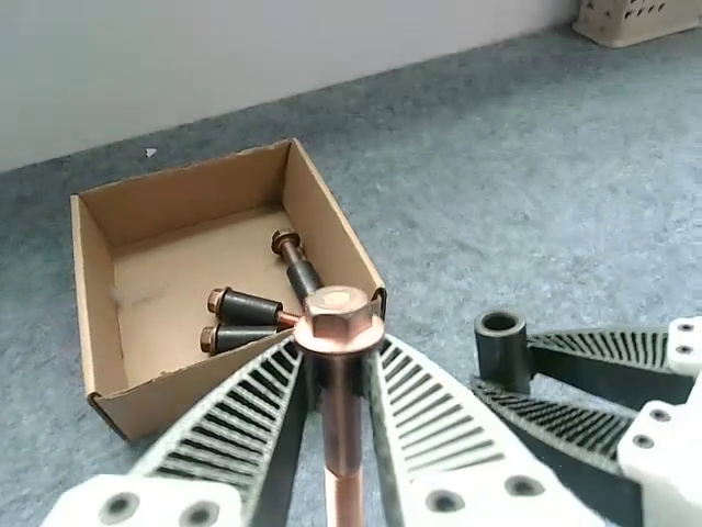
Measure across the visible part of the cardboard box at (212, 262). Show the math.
Actual size ~ 15.6 cm
Endpoints: (80, 331), (335, 200)
Size in pixels = sqrt((335 - 80)**2 + (331 - 200)**2) = 287 px
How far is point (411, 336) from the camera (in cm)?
30.1
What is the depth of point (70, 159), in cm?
42.5
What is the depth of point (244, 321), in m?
0.297
